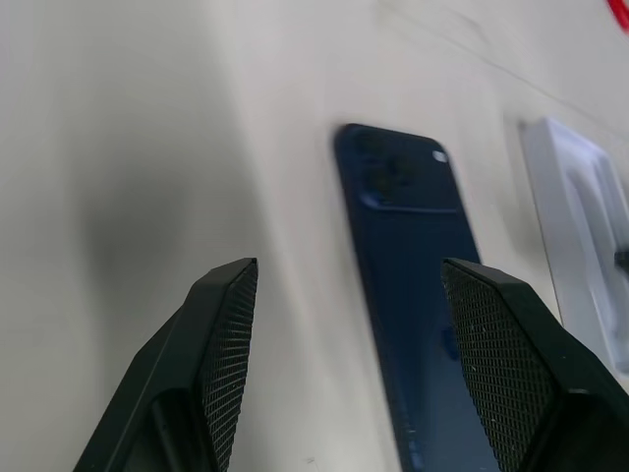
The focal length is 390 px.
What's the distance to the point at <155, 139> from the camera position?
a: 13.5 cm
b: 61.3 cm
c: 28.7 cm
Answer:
a
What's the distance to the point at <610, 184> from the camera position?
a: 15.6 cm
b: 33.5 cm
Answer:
b
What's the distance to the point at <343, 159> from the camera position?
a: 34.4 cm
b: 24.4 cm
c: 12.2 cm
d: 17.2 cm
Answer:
d
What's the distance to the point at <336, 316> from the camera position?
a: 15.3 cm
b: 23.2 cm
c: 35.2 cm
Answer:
a
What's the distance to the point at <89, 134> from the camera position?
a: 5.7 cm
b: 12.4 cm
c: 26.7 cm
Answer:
b
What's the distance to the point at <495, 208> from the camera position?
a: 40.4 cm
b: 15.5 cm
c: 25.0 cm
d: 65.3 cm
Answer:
c
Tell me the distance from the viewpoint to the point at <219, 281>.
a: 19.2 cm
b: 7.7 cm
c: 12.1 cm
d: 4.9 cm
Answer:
b
